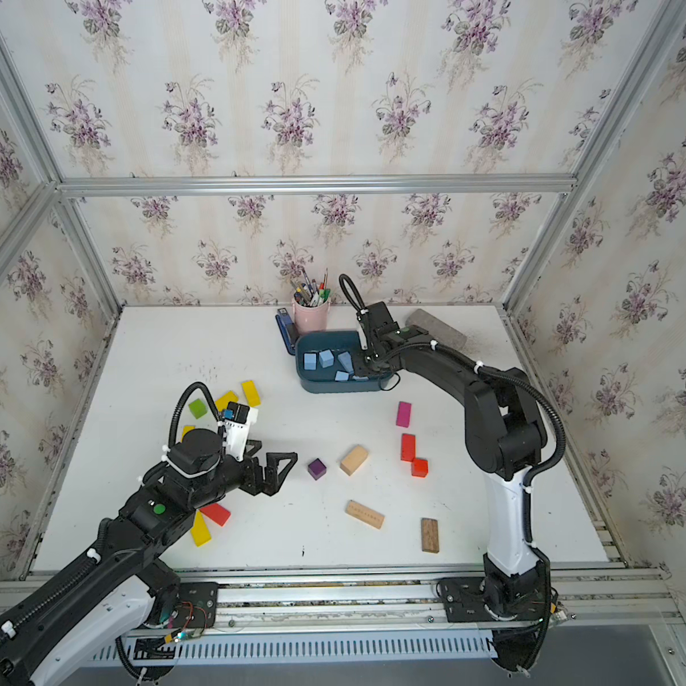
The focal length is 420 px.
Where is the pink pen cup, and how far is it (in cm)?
(306, 319), 113.2 cm
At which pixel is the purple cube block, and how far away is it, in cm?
(316, 468), 89.0 cm
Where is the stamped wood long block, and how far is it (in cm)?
(355, 510), 84.4 cm
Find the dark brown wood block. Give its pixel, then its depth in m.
(429, 527), 0.826 m
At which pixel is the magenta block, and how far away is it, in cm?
(403, 410), 99.4 cm
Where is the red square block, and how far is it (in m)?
(419, 467), 0.902 m
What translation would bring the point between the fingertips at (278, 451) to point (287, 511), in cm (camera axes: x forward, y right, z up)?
8.9, 1.3, -14.7
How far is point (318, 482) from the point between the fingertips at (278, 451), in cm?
17.4
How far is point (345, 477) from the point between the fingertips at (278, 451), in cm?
20.9
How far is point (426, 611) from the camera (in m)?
0.74
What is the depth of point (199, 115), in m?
0.88
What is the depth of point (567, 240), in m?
1.04
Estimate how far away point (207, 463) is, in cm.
58.9
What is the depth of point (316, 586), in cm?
77.2
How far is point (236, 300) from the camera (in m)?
1.25
